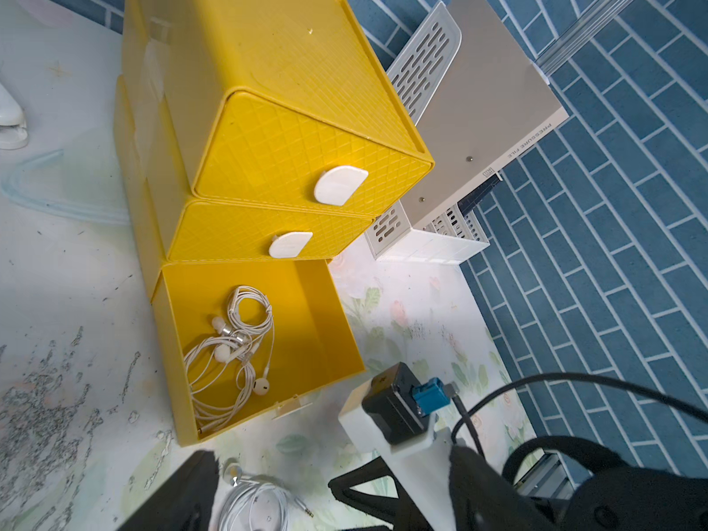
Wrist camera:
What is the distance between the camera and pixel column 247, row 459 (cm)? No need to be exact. about 26 centimetres
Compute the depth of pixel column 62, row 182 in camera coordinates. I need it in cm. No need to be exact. about 27 centimetres
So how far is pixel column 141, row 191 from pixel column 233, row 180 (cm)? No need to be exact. about 13 centimetres
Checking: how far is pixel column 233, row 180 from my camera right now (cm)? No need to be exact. about 18 centimetres
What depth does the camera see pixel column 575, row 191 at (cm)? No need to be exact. about 68 centimetres
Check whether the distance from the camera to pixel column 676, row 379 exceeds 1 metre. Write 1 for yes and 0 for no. 0
